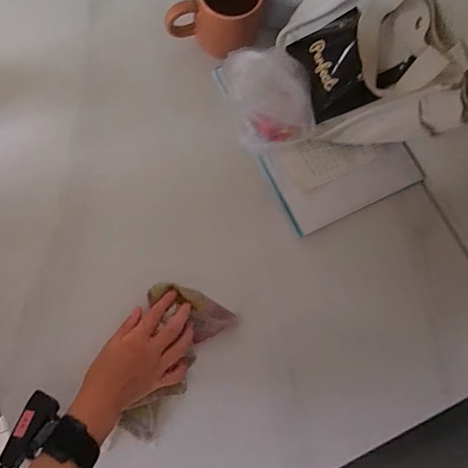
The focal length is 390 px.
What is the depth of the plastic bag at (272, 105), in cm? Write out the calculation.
Opposite edges: (253, 48), (284, 143)
Actual size ≈ 12.5 cm
Size in the image = √((284 - 253)² + (143 - 48)²) = 100 px
Distance = focal length × actual size / size in the image = 390 × 12.5 / 100 = 48.8 cm
